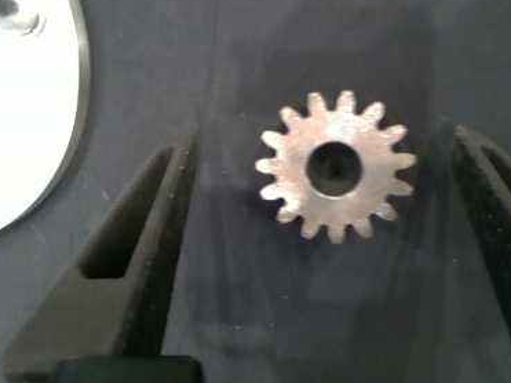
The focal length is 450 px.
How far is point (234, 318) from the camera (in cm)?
16.1
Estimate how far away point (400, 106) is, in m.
0.136
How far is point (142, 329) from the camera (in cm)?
7.6
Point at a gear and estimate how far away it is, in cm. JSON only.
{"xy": [342, 128], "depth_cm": 11.9}
